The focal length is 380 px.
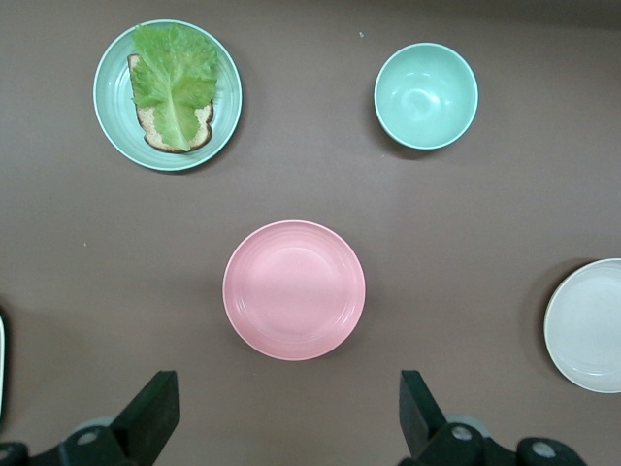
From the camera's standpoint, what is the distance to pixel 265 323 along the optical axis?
21.51 inches

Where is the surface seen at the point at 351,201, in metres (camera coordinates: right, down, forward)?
(0.055, -0.051, 0.540)

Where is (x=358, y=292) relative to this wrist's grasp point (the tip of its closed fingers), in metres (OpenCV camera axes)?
(0.073, 0.016, 0.365)

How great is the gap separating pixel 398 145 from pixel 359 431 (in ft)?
1.40

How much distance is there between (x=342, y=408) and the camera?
561 millimetres

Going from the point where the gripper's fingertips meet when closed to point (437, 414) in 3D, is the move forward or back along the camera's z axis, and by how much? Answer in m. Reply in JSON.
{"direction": "back", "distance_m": 0.048}

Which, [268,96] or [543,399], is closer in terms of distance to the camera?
[268,96]

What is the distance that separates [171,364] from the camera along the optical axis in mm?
553

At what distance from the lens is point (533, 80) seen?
0.53m

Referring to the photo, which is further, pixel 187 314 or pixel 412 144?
pixel 187 314

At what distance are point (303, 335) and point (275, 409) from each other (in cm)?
12.3

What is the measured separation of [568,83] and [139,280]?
67.7 cm

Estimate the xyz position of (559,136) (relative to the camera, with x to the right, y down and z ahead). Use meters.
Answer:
(0.354, -0.145, 0.536)

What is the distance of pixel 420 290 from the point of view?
55.0 centimetres

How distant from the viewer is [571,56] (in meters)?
0.53

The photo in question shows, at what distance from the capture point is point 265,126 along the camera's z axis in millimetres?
530

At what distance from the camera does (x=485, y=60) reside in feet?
1.73

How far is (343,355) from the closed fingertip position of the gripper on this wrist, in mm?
411

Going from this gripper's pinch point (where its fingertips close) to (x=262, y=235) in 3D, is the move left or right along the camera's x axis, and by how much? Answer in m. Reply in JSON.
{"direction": "left", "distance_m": 0.061}

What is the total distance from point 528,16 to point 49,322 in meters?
0.82

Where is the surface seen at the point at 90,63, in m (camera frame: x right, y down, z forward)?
(-0.311, -0.243, 0.521)

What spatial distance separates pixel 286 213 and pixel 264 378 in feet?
0.81

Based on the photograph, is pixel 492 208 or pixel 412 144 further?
pixel 492 208

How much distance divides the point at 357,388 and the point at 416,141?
0.37 meters

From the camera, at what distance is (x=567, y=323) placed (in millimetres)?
546
